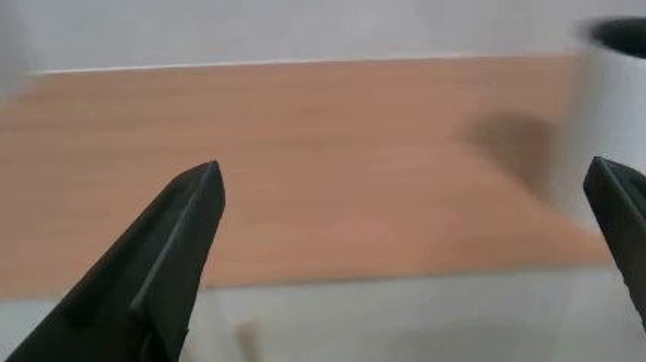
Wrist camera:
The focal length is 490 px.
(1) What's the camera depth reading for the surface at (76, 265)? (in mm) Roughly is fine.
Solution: 538 mm.
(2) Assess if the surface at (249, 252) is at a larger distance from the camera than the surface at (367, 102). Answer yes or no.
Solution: No.
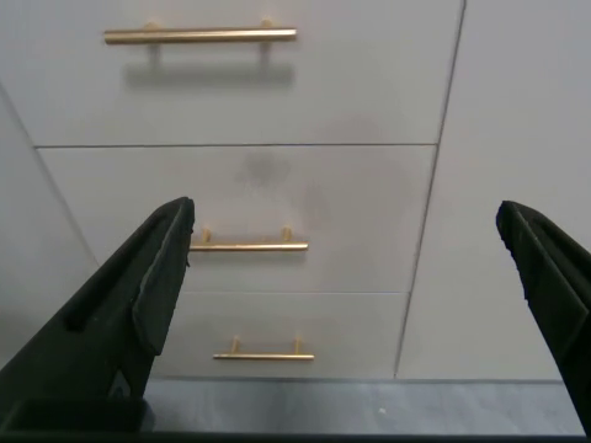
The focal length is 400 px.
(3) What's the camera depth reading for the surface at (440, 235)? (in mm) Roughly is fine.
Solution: 447 mm.
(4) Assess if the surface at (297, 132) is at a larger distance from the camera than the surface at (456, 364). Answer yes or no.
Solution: No.
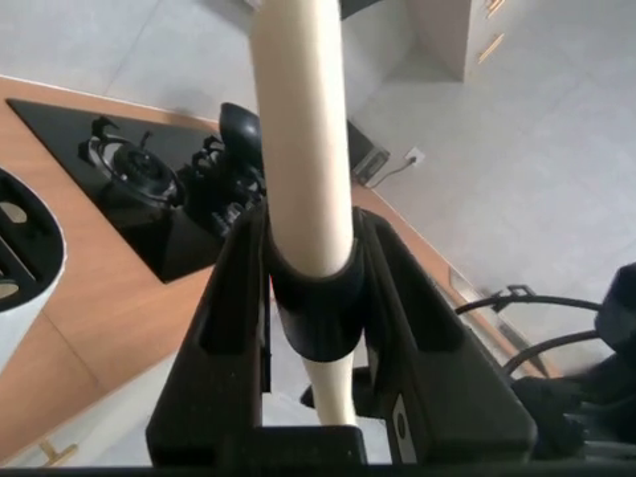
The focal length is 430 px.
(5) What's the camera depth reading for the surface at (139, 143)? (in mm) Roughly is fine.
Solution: 894 mm.
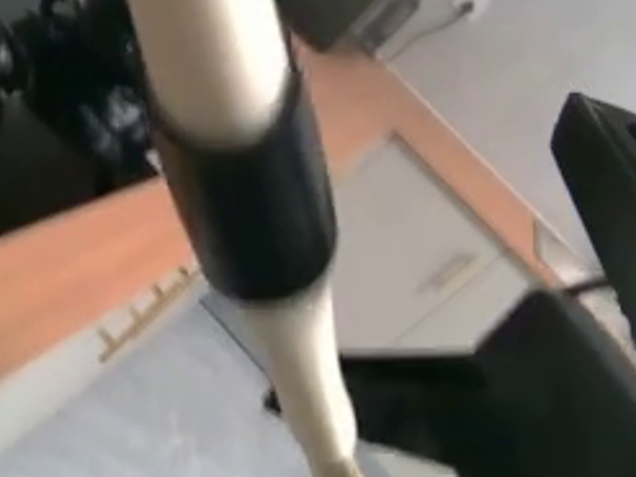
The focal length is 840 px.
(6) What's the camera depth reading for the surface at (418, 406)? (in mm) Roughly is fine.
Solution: 210 mm.
